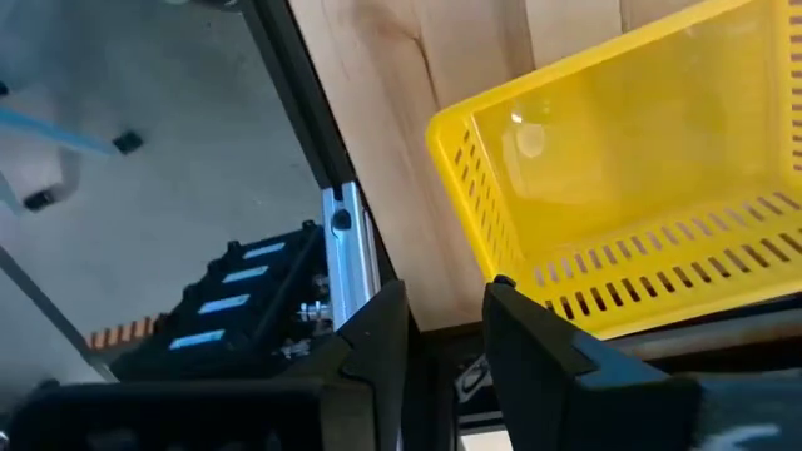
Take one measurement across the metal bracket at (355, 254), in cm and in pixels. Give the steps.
True size ≈ 2.5 cm
Endpoints: (327, 257), (375, 252)
Size in the image = √((375 - 327)² + (257 - 252)²) = 48 px
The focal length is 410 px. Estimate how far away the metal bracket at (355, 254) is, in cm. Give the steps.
Depth = focal length × true size / size in the image = 410 × 2.5 / 48 = 21.4 cm
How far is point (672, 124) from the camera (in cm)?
18.4
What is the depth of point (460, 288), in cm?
23.7
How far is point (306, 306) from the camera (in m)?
0.334
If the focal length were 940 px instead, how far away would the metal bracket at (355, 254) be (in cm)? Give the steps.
Depth = focal length × true size / size in the image = 940 × 2.5 / 48 = 49.0 cm
